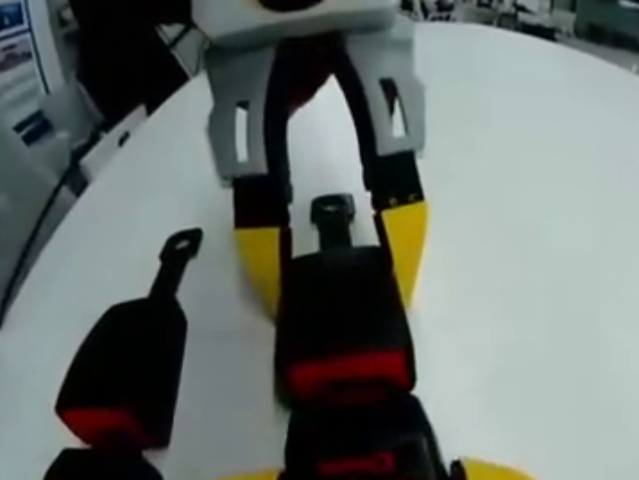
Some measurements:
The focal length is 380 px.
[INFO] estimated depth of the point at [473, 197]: 24.3 cm
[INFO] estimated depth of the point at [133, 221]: 29.5 cm
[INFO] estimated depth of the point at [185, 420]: 14.2 cm
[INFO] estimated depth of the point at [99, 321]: 16.4 cm
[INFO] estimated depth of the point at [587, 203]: 22.6 cm
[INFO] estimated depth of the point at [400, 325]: 13.1 cm
